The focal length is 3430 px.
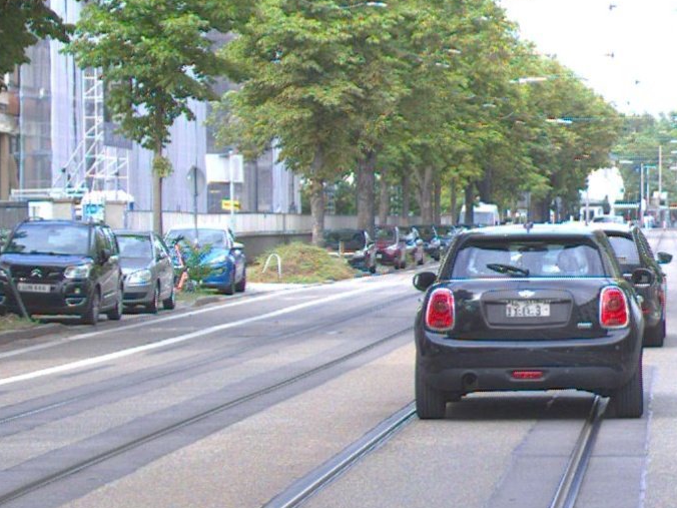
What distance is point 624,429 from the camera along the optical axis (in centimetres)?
2437

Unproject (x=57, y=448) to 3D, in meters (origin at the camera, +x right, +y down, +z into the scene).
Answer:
(-1.86, 1.28, 22.92)

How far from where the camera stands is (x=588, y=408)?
26797 mm

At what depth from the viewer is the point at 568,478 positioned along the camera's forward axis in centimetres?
1972

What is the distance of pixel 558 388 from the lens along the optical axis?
2443 centimetres

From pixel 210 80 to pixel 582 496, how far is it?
156 ft

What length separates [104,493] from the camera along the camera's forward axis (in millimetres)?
19193

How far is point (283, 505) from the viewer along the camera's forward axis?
18182mm

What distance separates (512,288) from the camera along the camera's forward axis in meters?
24.5

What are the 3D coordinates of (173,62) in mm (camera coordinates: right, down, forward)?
(-3165, -3648, 66259)

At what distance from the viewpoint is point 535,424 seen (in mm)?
24810

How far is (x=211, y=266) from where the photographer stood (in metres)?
68.9

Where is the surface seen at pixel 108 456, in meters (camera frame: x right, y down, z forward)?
(-1.45, 1.27, 21.82)

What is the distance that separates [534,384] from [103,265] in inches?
1170
